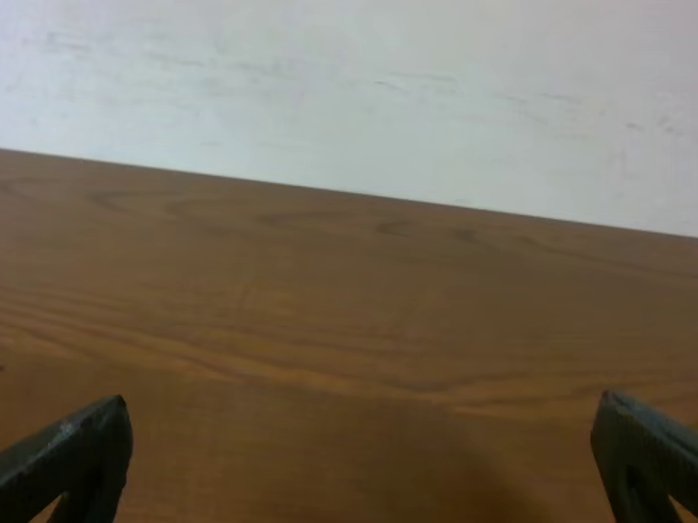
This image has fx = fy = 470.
* **the spot at pixel 674,407 depth value (millimeters):** 335
* **nearer the camera, the spot at pixel 226,305 or the spot at pixel 332,394:** spot at pixel 332,394
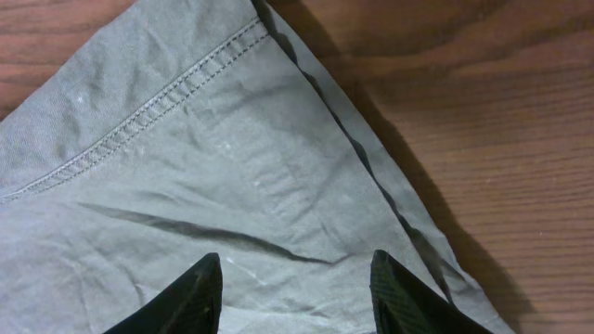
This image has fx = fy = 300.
* **the spot at pixel 539,152 depth value (millimeters):** 150
* **nearer the camera, the spot at pixel 439,146 or the spot at pixel 211,221:** spot at pixel 439,146
